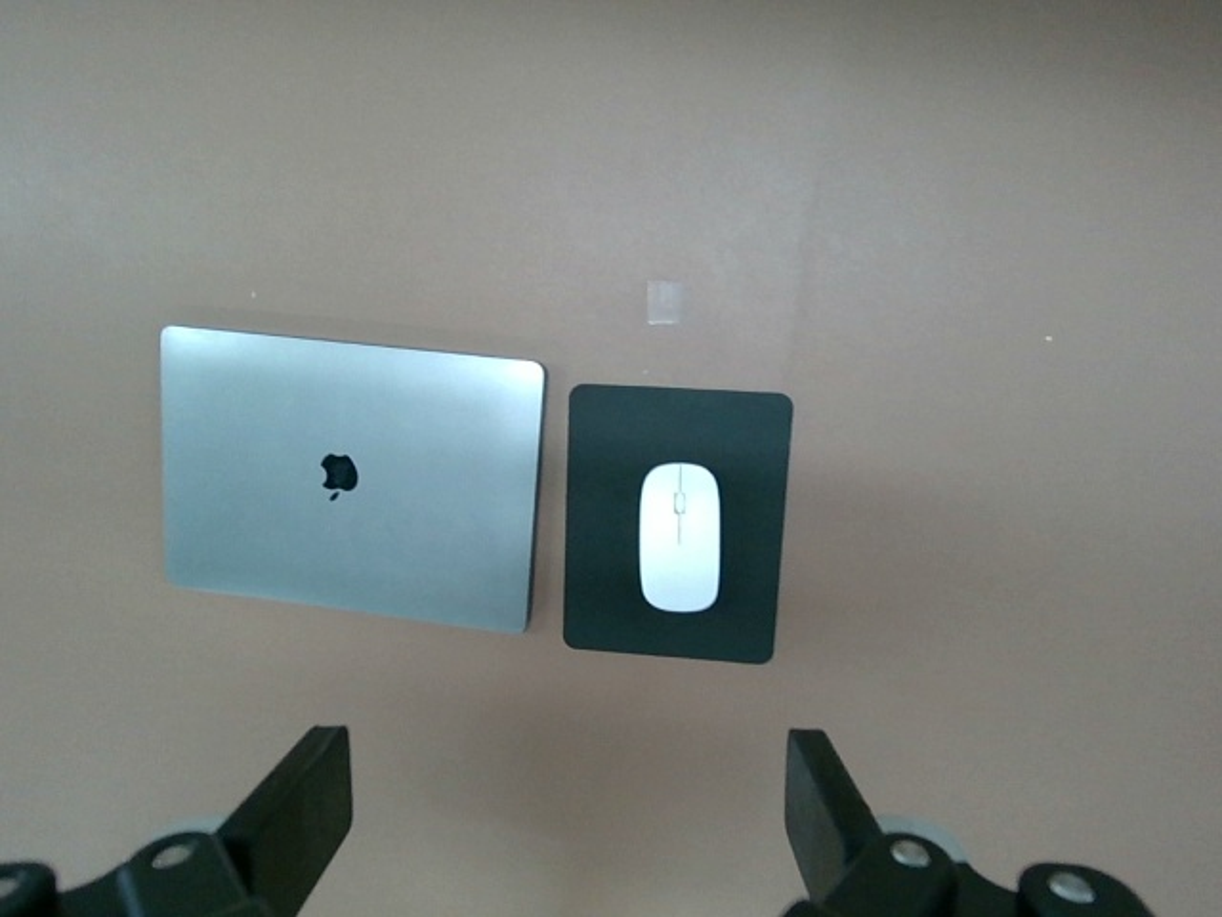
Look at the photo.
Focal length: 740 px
the mouse overall length: 4.5 inches
